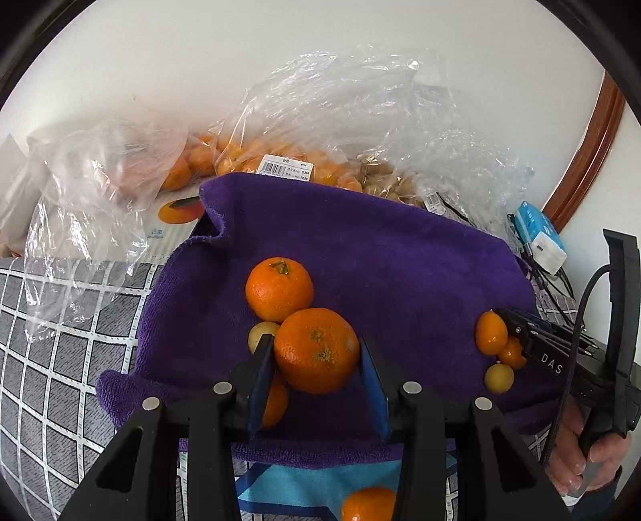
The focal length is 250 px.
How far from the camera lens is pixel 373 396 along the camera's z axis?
84 millimetres

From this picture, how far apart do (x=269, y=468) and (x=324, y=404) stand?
0.051m

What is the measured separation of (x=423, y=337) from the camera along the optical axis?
174 millimetres

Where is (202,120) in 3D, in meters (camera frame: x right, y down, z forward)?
(-0.153, -0.213, 0.255)

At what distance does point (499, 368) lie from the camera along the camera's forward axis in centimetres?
14.6

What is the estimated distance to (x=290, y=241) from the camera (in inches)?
8.08

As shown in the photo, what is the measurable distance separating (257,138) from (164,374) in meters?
0.245

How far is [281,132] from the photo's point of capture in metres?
0.240

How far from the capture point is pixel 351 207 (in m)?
0.217

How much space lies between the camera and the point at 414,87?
232 mm

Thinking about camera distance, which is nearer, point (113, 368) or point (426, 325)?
point (113, 368)

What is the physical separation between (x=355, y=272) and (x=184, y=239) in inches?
5.98

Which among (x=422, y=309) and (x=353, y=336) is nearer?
(x=353, y=336)

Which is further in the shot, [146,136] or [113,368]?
[146,136]

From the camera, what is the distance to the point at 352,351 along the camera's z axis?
0.105 m

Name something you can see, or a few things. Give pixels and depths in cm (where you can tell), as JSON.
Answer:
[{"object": "grey checked bedcover", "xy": [68, 361]}, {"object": "small yellow fruit", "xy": [258, 332]}, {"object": "big orange", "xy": [315, 350], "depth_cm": 9.9}, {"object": "purple towel", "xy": [401, 257], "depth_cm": 22.4}]

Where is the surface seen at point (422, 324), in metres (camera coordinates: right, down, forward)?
(0.084, 0.036, 0.181)

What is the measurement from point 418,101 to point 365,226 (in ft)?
0.663
